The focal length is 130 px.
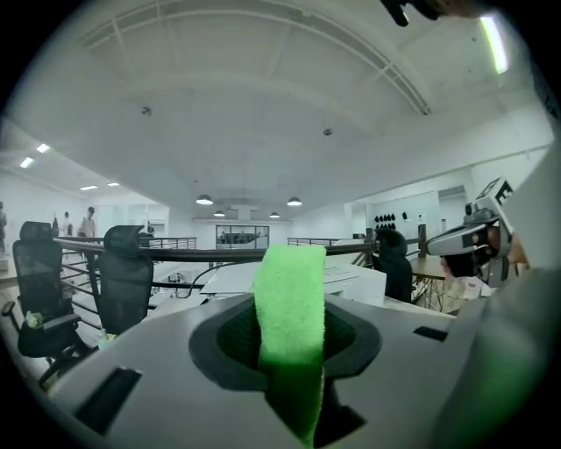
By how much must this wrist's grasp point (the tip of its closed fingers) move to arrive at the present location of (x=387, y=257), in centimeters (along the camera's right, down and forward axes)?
(63.3, 14.1, 56.7)

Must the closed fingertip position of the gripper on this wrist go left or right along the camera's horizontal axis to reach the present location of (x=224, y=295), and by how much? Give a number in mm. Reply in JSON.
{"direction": "left", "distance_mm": 120}

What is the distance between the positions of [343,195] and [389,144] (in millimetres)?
1972

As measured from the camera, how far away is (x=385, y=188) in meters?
2.626

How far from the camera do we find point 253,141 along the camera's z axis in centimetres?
322.6

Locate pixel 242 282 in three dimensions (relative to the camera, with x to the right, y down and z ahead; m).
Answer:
(-0.102, 0.147, 0.317)

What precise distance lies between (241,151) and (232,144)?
1.240 feet

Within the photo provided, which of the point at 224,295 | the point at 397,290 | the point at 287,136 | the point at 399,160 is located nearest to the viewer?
the point at 224,295

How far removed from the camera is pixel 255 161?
4.138 metres

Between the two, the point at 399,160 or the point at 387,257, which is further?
the point at 399,160

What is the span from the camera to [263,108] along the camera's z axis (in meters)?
2.208

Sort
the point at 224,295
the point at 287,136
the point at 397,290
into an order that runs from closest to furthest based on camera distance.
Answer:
the point at 224,295 → the point at 397,290 → the point at 287,136

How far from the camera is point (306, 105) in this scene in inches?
83.67

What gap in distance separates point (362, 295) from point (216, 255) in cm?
77.0

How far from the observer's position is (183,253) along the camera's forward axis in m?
0.700

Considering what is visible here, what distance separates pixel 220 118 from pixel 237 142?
0.871m

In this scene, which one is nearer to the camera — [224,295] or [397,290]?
[224,295]

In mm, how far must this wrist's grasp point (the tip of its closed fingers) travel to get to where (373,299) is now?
285

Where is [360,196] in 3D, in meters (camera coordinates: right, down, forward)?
(2.185, -0.804, 3.335)

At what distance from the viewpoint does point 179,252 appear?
0.692 meters

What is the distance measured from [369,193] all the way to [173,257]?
393.1 centimetres

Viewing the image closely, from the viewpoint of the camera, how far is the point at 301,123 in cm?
261.8

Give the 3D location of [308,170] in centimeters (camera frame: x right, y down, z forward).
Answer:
(100.6, -207.6, 471.4)

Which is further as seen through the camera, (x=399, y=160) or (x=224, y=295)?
(x=399, y=160)

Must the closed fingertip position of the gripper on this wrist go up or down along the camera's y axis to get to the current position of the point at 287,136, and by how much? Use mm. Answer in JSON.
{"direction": "up", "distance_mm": 2383}

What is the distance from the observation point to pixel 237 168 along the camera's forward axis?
4456mm

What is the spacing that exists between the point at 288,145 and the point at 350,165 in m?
1.906
